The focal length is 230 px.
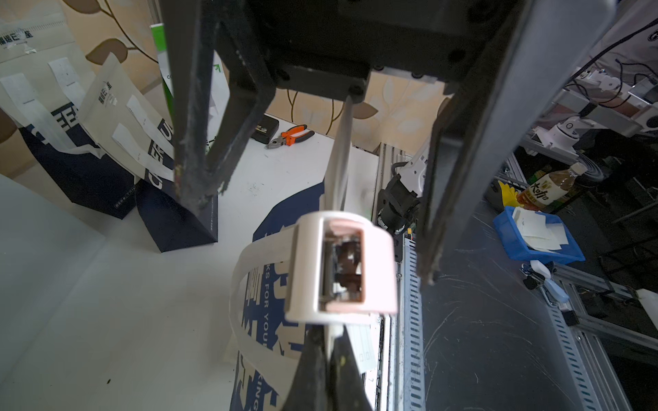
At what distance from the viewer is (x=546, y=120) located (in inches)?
41.50

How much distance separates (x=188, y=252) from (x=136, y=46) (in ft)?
1.906

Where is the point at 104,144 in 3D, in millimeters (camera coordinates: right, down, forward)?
(-241, -61, 247)

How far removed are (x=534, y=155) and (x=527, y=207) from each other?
559 mm

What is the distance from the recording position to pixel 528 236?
612 millimetres

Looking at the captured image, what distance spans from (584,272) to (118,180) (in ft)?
3.760

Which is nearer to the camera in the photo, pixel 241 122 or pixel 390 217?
pixel 241 122

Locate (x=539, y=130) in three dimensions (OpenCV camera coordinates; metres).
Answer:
(0.995, -0.329, 1.075)

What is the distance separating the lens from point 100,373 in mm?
313

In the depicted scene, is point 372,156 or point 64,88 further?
point 372,156

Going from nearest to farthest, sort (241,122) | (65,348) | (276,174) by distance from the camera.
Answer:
(241,122) < (65,348) < (276,174)

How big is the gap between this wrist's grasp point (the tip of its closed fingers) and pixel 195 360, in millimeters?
361

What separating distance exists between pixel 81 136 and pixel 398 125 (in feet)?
2.392

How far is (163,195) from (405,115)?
65.6 centimetres

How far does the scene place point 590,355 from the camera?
1.653 feet

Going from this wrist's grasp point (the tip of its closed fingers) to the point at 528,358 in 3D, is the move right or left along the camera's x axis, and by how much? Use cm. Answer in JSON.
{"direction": "right", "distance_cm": 40.8}

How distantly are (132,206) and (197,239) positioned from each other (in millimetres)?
150

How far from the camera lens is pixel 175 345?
1.144 feet

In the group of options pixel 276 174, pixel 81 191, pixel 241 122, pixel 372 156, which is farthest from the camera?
pixel 372 156

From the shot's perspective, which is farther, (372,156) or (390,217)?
(372,156)

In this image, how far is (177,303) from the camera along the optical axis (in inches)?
14.96

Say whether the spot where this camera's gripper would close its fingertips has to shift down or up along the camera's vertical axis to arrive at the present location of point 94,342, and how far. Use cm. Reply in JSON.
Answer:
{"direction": "down", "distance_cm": 13.4}

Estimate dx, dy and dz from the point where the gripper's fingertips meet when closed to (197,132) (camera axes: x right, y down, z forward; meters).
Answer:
(-0.048, -0.075, -0.011)

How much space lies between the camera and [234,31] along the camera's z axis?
0.084m

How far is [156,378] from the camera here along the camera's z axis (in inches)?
12.71

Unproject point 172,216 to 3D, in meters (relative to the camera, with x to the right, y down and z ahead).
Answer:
(-0.261, 0.018, 0.385)

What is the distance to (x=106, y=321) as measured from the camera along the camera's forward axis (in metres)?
0.345
